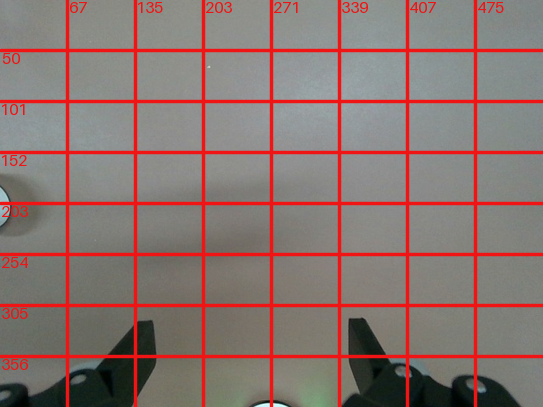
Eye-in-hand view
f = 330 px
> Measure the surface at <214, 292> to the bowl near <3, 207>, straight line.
~17.5 in
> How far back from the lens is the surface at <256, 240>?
~24.9 in
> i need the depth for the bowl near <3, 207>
~25.0 in
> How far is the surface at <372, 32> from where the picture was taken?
~21.7 in
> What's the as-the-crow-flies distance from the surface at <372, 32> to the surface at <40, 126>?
~24.6 in
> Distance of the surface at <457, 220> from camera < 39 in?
Yes
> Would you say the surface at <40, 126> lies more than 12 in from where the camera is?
Yes
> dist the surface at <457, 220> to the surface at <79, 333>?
~31.4 in
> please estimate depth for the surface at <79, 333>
~27.2 in
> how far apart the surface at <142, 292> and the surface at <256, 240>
~10.3 in
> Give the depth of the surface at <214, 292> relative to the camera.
~25.9 in
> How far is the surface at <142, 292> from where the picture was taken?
~26.2 in
